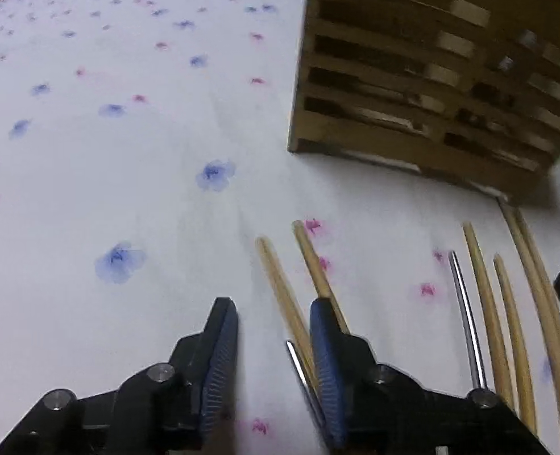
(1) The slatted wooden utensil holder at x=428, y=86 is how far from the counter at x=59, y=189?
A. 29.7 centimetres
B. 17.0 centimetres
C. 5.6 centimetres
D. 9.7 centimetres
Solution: B
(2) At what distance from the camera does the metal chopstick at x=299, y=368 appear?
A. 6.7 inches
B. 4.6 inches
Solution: B
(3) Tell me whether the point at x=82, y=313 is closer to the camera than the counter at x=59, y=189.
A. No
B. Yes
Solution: B
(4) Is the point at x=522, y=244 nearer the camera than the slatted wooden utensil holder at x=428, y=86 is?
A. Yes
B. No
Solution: B
